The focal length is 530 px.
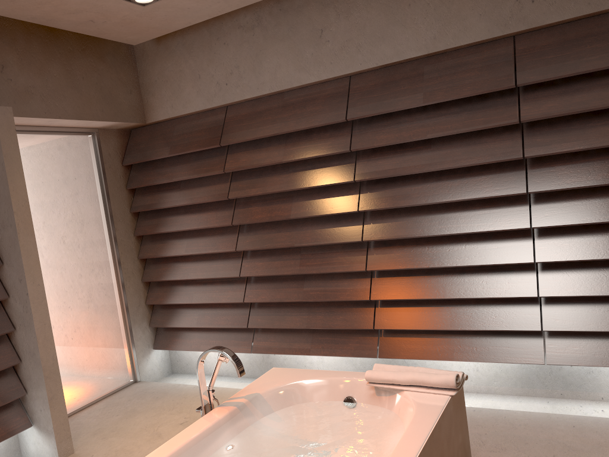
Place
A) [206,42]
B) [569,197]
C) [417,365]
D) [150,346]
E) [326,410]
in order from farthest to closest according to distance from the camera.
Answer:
1. [150,346]
2. [206,42]
3. [417,365]
4. [569,197]
5. [326,410]

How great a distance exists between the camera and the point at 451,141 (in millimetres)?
3047

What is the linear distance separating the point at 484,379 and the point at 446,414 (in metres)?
1.51

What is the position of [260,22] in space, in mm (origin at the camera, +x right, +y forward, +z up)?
(-292, 3526, 1374)

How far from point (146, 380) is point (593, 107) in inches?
143

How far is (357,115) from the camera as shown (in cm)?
321

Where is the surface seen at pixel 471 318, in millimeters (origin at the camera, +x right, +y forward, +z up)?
(974, 3081, -523)

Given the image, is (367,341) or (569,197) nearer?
(569,197)

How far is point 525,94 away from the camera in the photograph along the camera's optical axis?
2826 millimetres

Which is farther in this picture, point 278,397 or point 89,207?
point 89,207

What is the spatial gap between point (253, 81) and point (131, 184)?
1352 millimetres

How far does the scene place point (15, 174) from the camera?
2.90 metres

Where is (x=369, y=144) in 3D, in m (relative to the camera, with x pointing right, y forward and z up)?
(0.40, 3.21, 0.51)

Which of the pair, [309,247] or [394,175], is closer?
[394,175]

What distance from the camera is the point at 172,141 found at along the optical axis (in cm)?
399

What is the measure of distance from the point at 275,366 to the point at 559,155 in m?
2.44

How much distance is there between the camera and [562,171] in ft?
9.08

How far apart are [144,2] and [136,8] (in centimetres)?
10

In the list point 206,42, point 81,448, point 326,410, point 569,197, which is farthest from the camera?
point 206,42

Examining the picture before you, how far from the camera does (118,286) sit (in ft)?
13.5

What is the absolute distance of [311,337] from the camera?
12.0 ft

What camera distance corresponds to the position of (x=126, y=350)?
4133 millimetres

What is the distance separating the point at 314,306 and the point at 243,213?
83 cm
